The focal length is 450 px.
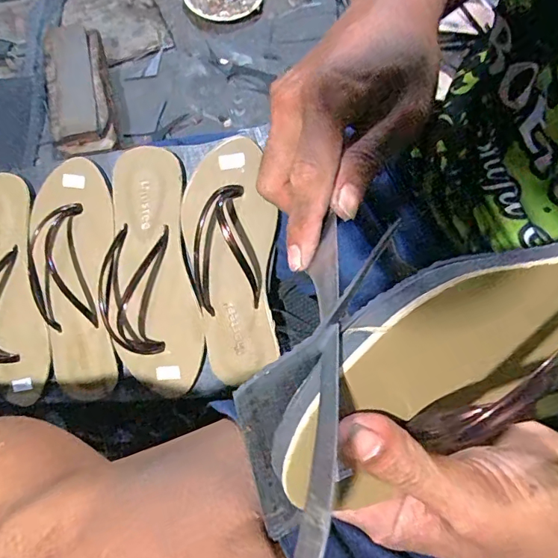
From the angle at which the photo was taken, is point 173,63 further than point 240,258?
Yes

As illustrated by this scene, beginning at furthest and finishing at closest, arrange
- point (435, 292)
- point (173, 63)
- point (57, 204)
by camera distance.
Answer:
point (173, 63)
point (57, 204)
point (435, 292)

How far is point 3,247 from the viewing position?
0.45m

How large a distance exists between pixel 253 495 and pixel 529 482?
110 millimetres

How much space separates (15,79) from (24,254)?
353mm

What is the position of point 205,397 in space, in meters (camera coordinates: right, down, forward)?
(-0.080, 0.122, 0.473)

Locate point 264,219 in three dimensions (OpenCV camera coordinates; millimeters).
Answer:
(-18, -60, 447)

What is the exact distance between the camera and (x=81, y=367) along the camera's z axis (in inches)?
18.22

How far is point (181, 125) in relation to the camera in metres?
0.66

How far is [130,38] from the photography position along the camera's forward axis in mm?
707

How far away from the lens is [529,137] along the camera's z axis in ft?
1.03

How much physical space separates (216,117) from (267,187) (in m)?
0.47

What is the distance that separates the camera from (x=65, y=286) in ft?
1.46

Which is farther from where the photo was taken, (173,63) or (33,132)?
(173,63)

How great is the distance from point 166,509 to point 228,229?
0.28 metres

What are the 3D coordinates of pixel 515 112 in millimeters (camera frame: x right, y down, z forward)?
(159, -115, 323)

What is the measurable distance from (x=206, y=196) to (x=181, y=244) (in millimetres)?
55

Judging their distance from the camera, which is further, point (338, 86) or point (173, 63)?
point (173, 63)

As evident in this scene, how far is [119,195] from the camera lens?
43.5cm

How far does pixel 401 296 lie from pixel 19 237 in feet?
1.39

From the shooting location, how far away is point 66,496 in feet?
0.71

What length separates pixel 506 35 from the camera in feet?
1.00

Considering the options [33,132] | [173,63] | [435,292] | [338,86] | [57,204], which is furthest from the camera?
[173,63]
